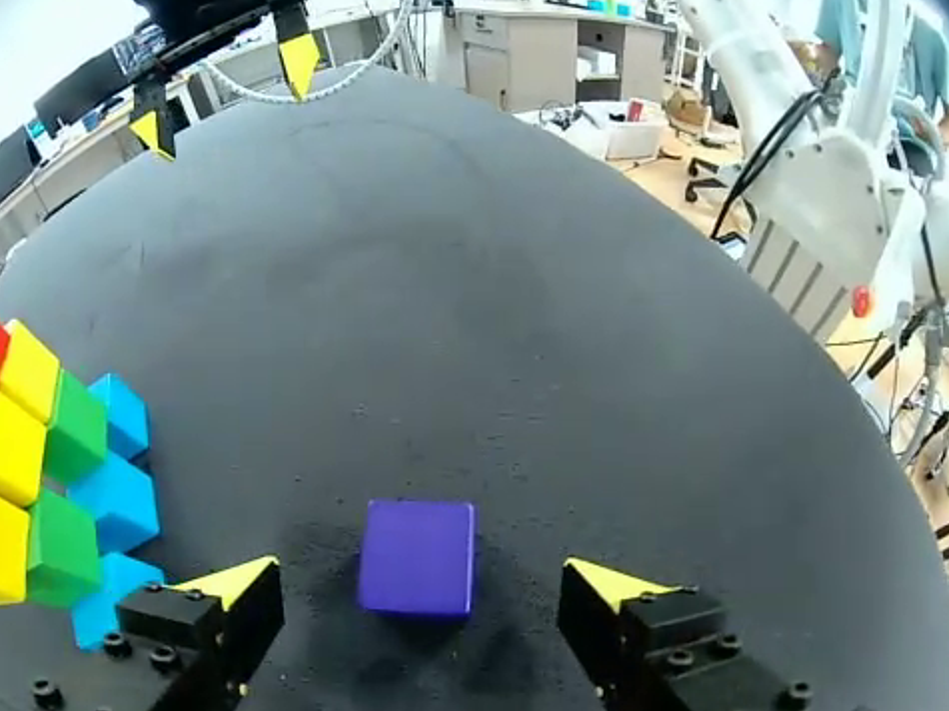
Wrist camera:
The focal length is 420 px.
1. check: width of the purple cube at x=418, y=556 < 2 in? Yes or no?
Yes
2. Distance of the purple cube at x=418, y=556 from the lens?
The camera is separated from the purple cube at x=418, y=556 by 10.4 cm.
